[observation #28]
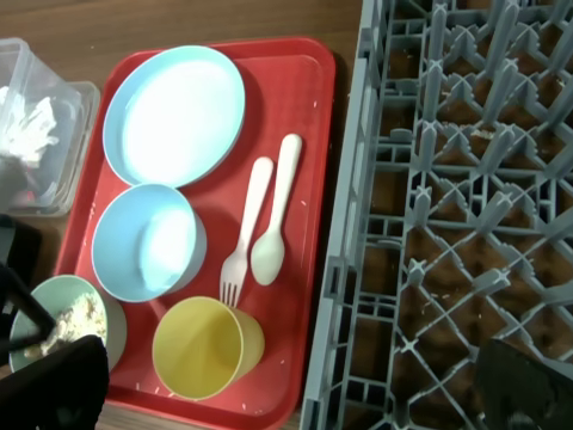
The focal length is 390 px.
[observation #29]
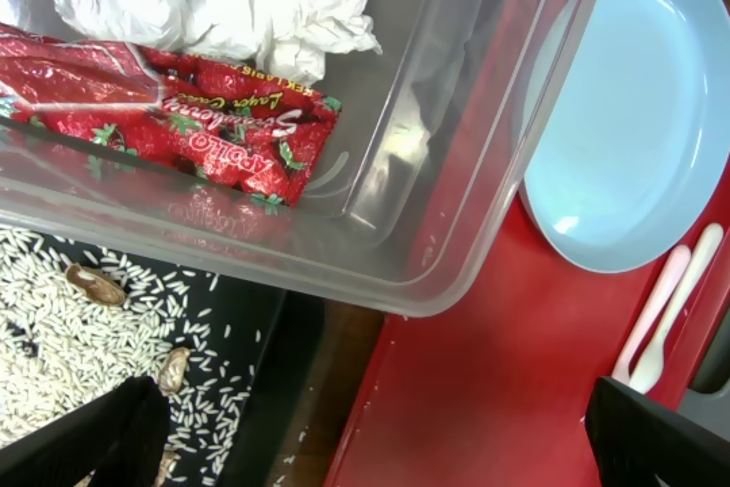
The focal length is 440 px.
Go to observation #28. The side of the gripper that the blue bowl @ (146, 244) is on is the left.
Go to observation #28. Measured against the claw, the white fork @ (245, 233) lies left.
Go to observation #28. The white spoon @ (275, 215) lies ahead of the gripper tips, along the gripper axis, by 282 mm.
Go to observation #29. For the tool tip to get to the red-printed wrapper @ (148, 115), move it 89 mm to the left, 43 mm up and 104 mm forward.
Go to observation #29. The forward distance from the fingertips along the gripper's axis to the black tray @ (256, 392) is 103 mm.
